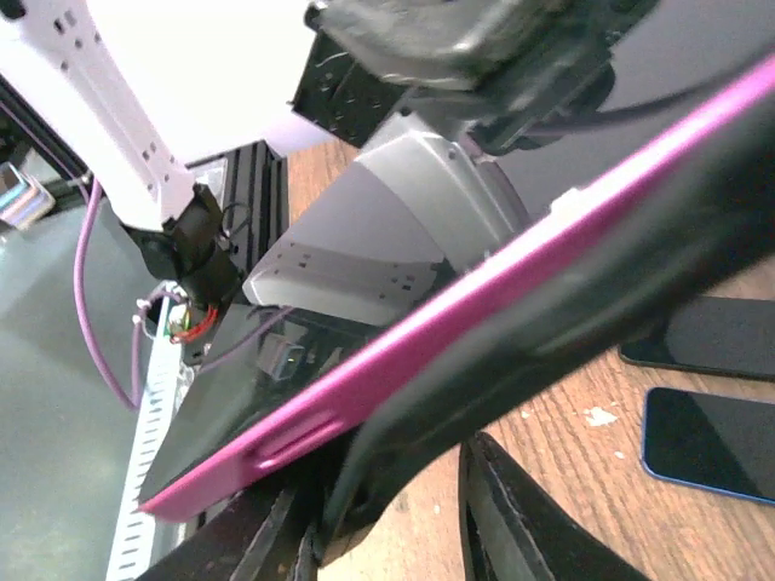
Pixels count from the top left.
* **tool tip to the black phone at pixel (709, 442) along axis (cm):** 19
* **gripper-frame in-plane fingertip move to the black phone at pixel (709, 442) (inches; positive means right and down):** [9, 7]
